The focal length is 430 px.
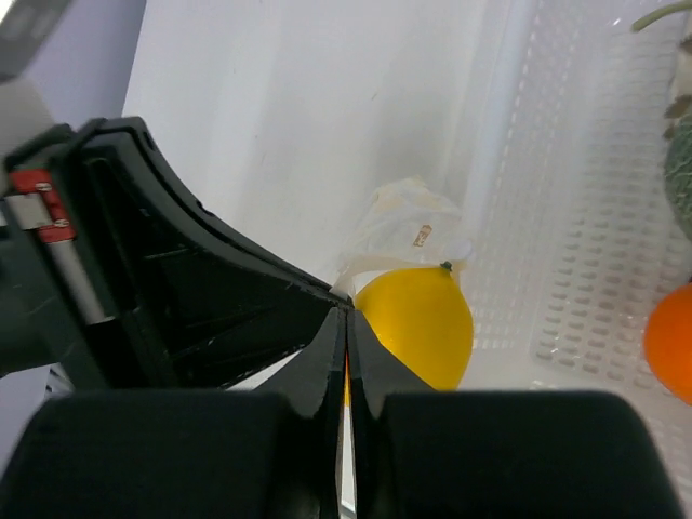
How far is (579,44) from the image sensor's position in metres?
0.33

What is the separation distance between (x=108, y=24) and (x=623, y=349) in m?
0.81

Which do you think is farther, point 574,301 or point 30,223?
point 574,301

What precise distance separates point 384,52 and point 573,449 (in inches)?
17.76

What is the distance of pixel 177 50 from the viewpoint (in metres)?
0.60

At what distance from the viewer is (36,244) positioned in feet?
0.36

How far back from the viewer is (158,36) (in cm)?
63.6

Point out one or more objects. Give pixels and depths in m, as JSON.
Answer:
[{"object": "food", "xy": [422, 324], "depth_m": 0.188}]

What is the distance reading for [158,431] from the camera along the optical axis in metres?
0.03

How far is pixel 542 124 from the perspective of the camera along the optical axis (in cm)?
33.7

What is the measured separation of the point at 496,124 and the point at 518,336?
17.7cm

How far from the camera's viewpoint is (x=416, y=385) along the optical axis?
0.270 feet

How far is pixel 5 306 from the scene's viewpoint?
0.13 m

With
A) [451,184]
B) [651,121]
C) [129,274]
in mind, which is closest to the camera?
[129,274]

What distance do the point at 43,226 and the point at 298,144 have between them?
0.38 metres

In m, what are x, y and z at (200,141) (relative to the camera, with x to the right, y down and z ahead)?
(-0.198, -0.163, 0.559)

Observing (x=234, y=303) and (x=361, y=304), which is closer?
(x=234, y=303)

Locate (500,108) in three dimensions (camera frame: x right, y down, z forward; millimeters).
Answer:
(127, -131, 356)
